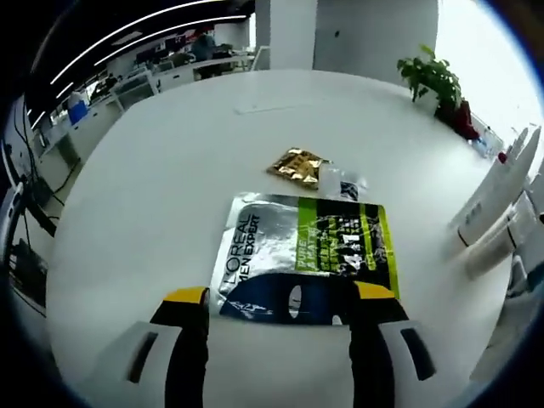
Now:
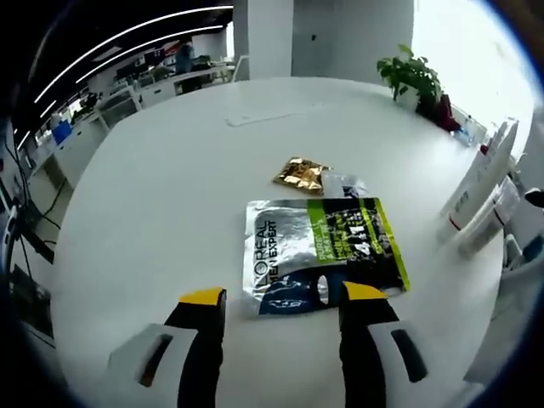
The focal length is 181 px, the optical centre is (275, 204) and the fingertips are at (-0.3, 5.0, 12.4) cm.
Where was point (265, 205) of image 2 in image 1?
[254, 198]
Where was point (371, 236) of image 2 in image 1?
[366, 248]
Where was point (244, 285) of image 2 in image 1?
[212, 280]
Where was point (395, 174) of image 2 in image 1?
[404, 177]
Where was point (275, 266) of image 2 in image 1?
[247, 264]
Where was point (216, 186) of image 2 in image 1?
[209, 173]
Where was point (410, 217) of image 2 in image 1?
[416, 225]
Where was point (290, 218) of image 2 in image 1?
[277, 215]
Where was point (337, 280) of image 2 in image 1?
[313, 293]
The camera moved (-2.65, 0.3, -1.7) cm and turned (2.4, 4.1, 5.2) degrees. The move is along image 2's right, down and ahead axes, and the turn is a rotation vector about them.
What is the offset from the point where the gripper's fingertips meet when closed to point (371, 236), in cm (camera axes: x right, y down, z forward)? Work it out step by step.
Match in image 1: (366, 248)
Lens distortion: too large to triangulate
Depth ≈ 16.9 cm
Right of the camera ≈ 10.0 cm
Down from the camera ≈ 3.4 cm
Offset = (right, down, depth) - fingertips = (10.0, 3.4, 16.9) - (-0.3, 5.0, 12.4) = (10.3, -1.6, 4.5) cm
Between the fingers? no
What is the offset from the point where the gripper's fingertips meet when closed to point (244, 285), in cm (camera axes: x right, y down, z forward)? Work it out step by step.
Match in image 1: (212, 280)
Lens distortion: too large to triangulate
Depth ≈ 14.0 cm
Right of the camera ≈ -2.7 cm
Down from the camera ≈ 6.8 cm
Offset = (right, down, depth) - fingertips = (-2.7, 6.8, 14.0) - (-0.3, 5.0, 12.4) = (-2.4, 1.8, 1.6) cm
Between the fingers? no
